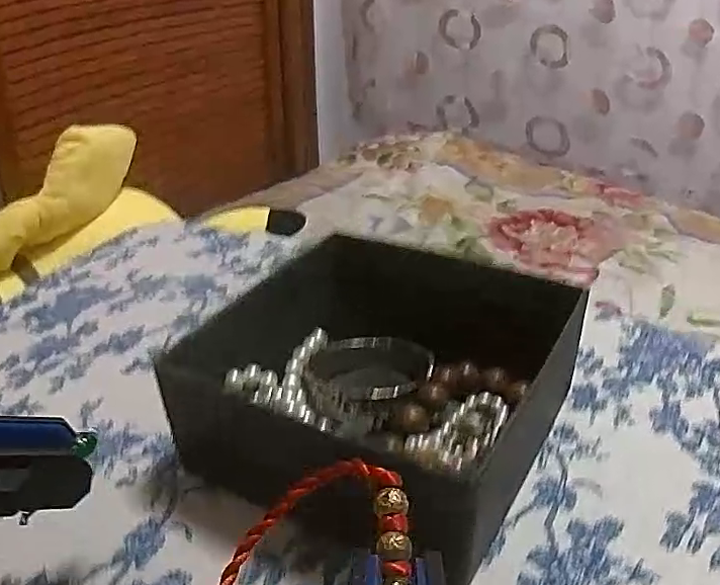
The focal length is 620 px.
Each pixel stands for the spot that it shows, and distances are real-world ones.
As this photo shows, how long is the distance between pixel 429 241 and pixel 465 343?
0.828 meters

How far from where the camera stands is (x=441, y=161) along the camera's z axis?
55.23 inches

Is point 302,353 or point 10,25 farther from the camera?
point 10,25

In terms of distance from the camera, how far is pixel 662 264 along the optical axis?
1.036m

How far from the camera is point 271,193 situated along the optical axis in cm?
123.8

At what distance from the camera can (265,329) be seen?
27.2 cm

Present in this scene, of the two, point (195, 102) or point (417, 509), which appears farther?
point (195, 102)

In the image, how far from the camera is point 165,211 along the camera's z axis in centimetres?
77.0

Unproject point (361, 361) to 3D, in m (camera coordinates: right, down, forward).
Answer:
(0.001, 0.033, 0.301)

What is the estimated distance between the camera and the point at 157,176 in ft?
3.738

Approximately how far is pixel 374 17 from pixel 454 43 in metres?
0.326

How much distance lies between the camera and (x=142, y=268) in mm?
424

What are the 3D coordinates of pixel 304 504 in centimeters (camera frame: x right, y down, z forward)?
(-2.0, 7.3, 20.8)

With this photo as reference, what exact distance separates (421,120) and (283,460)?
2.200m

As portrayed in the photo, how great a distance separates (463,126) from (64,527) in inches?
84.77

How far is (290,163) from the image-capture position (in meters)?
1.504

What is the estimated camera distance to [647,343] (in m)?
0.309

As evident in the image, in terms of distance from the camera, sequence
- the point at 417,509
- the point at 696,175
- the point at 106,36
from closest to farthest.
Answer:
the point at 417,509 < the point at 106,36 < the point at 696,175

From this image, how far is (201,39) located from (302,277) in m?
1.044

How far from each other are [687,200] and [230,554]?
206.5 centimetres

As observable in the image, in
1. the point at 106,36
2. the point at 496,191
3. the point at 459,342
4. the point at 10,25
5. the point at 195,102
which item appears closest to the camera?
the point at 459,342

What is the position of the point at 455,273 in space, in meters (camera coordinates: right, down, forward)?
(0.043, -0.009, 0.280)

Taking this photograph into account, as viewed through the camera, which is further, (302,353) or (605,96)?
(605,96)
